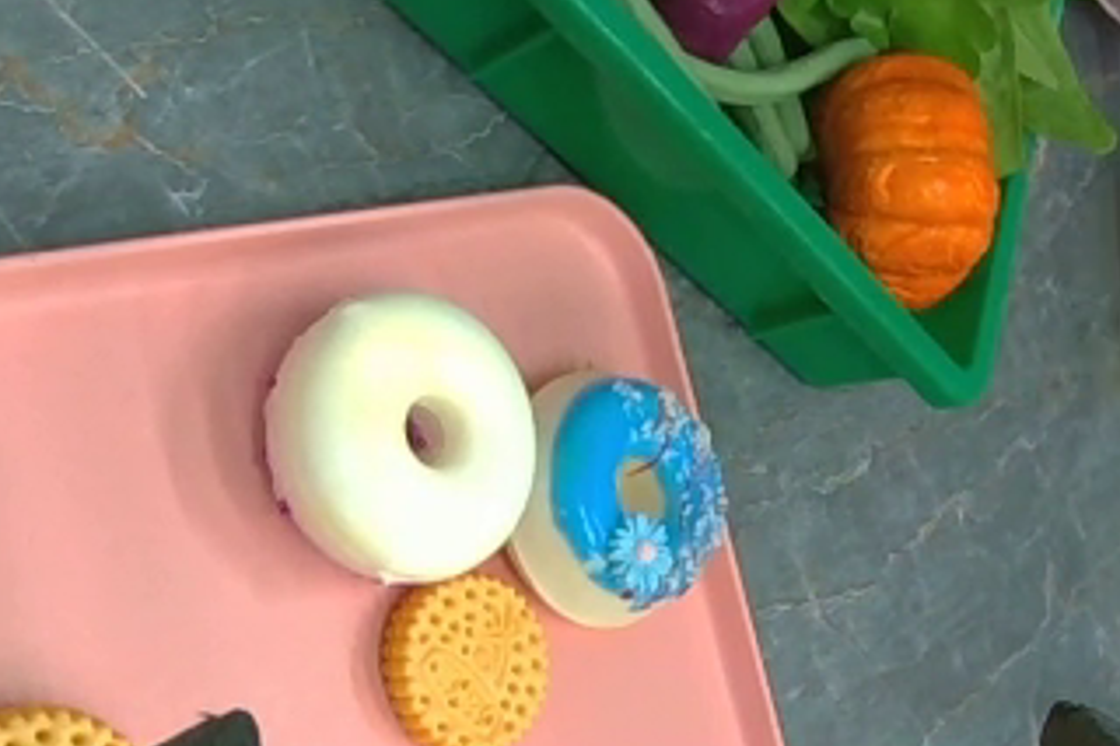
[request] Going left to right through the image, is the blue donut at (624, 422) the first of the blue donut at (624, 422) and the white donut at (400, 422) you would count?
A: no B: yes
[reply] A: no
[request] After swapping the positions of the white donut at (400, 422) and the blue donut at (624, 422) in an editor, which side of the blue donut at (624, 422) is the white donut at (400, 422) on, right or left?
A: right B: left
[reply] A: right
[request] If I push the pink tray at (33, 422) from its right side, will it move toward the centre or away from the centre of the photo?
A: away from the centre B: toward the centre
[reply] A: away from the centre
